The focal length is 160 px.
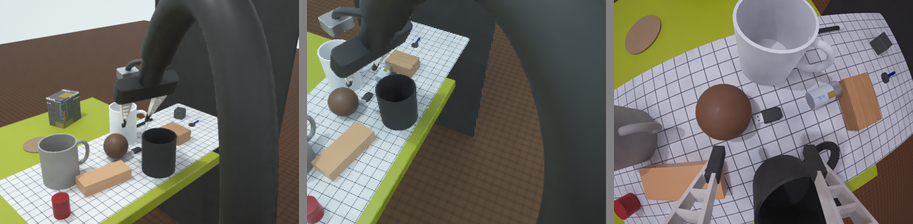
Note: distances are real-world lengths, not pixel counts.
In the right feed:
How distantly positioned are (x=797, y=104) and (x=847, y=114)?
0.077m

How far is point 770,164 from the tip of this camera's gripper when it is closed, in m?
0.079

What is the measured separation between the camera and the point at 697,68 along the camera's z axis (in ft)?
0.722

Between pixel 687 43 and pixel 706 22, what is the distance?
1.96 inches

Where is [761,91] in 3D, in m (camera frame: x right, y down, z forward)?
(-0.002, -0.029, 0.225)

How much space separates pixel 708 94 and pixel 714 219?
0.189 m

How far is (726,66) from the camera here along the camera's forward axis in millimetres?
224

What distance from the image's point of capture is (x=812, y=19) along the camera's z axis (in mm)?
134

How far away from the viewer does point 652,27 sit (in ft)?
0.709

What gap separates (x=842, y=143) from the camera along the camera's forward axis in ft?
0.747

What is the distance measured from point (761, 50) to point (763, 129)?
0.123 meters

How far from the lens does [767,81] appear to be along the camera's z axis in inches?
7.89

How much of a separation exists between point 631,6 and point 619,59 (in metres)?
0.139

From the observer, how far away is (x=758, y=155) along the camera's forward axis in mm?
216

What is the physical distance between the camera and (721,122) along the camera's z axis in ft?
0.503

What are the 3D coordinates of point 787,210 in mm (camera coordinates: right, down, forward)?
(36, 140, 200)

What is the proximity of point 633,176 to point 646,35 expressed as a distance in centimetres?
25.0

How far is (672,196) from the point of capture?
17.3 centimetres

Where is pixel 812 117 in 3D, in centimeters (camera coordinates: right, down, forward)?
(7.1, 0.7, 22.7)
